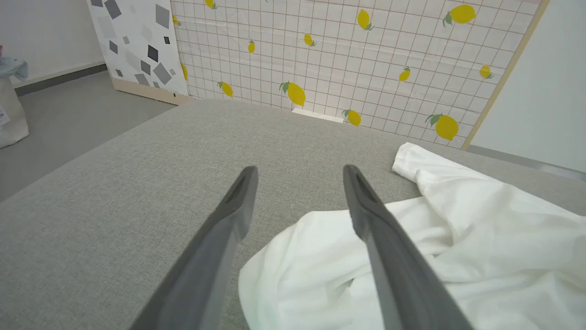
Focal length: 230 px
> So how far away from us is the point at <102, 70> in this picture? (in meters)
roughly 1.624 metres
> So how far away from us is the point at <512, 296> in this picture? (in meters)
roughly 0.174 metres
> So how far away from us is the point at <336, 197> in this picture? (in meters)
roughly 0.258 metres
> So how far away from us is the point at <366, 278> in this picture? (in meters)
roughly 0.180 metres
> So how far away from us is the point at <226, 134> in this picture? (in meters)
roughly 0.364 metres
